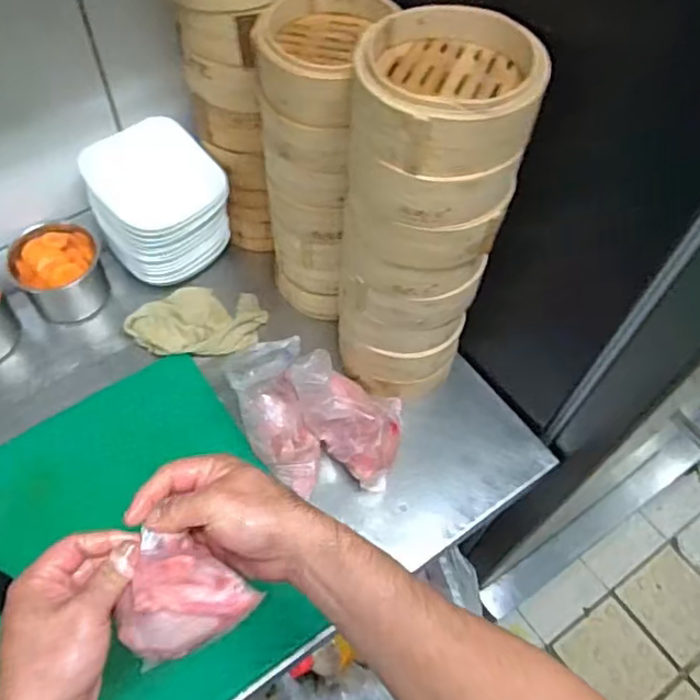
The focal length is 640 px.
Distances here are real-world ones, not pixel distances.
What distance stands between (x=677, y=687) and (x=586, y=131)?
5.138ft

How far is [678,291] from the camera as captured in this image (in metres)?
0.571

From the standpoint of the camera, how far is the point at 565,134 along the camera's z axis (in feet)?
2.289

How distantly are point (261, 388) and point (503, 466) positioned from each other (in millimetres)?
324

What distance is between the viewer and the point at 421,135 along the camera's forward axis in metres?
0.489

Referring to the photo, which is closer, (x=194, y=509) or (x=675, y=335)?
(x=194, y=509)

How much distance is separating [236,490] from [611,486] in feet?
4.762

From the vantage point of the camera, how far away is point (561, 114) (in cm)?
69.9

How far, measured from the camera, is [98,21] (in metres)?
0.750

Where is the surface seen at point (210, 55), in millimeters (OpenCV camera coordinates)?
(-166, -345, 724)

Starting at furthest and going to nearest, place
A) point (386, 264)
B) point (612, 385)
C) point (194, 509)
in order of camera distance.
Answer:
point (612, 385) → point (386, 264) → point (194, 509)

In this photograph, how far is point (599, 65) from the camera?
0.649 metres

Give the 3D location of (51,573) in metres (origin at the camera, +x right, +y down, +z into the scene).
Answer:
(-0.219, 0.162, 0.453)

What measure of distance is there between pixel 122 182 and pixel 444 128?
0.485m

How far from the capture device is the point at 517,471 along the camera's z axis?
83.1 cm

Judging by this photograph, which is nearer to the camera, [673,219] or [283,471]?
[673,219]

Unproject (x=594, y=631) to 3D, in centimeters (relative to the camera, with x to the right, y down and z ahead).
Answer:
(61.5, 71.7, 171.3)

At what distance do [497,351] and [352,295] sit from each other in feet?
0.824

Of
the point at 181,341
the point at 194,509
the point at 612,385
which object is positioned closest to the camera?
the point at 194,509

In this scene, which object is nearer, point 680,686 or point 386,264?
point 386,264

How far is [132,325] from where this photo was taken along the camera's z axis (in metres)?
0.871

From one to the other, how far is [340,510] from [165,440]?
23.8 cm

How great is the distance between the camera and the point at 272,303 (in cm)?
101.9
